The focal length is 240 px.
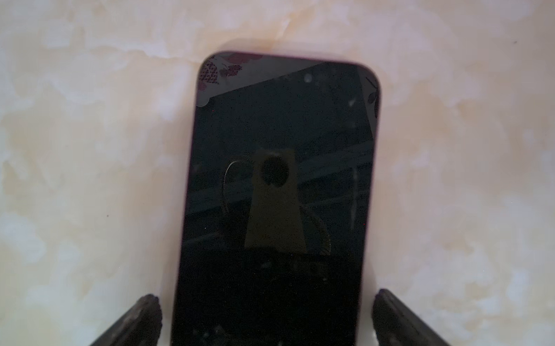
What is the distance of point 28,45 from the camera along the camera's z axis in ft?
0.317

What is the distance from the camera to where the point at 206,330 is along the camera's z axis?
0.091m

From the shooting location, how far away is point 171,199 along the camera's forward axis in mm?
99

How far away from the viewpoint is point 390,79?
0.101m

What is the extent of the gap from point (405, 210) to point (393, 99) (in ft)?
0.144

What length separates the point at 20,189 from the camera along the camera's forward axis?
0.096 metres

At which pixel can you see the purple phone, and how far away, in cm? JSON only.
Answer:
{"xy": [277, 207], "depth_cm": 9.2}

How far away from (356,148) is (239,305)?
0.072 m

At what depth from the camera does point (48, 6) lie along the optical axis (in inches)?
3.82

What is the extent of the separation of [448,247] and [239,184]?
0.089m

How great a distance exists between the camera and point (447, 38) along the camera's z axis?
0.102m

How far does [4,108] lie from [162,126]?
71mm

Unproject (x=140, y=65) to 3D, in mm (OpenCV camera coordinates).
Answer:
(-59, -44, 98)

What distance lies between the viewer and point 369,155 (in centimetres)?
9.1

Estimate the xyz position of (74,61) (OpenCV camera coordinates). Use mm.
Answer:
(-88, -45, 97)
